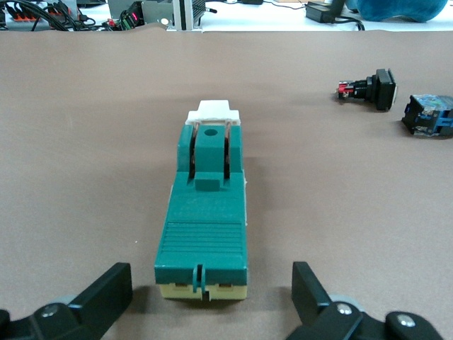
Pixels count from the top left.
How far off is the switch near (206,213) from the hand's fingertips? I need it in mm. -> 45 millimeters
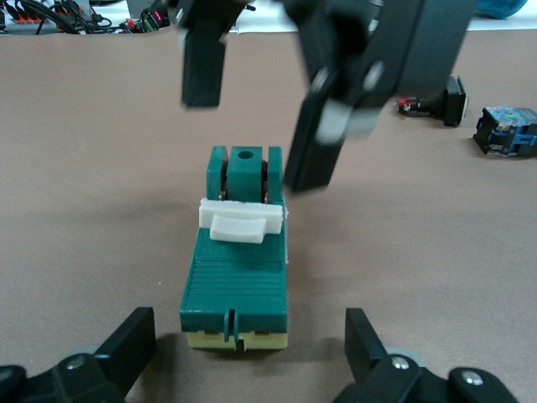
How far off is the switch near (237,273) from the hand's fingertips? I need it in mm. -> 42 millimeters
